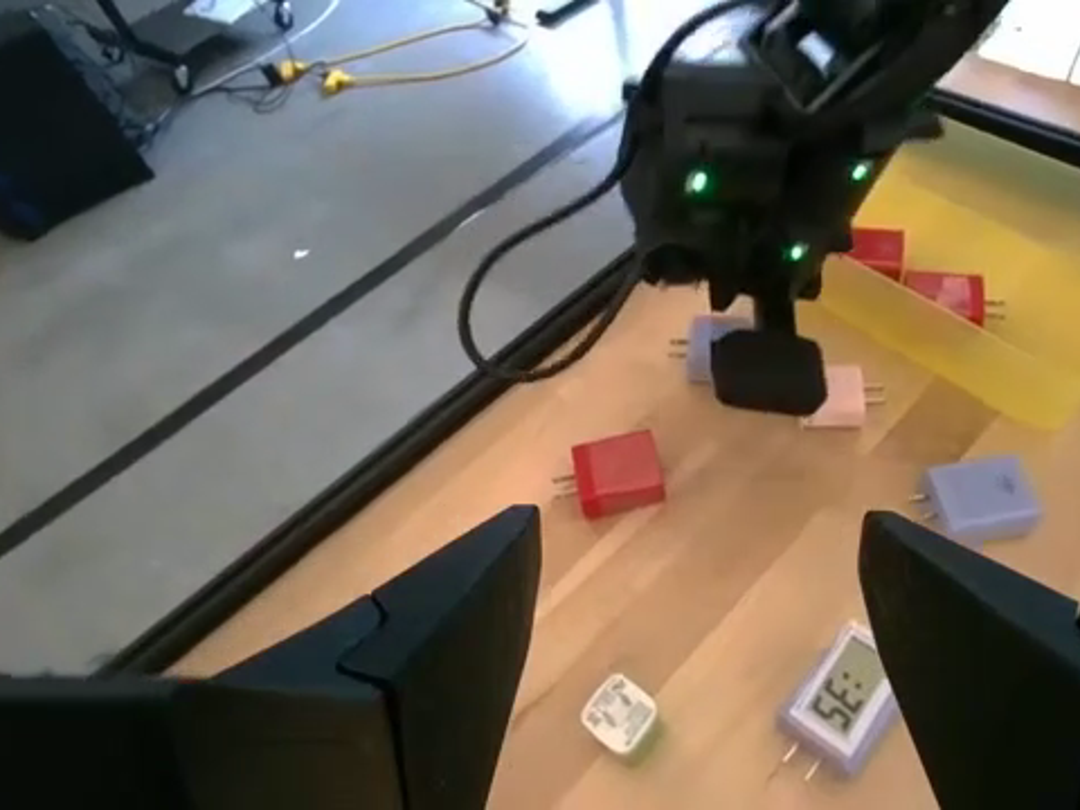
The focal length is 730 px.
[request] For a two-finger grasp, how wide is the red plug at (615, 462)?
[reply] 2.2 inches
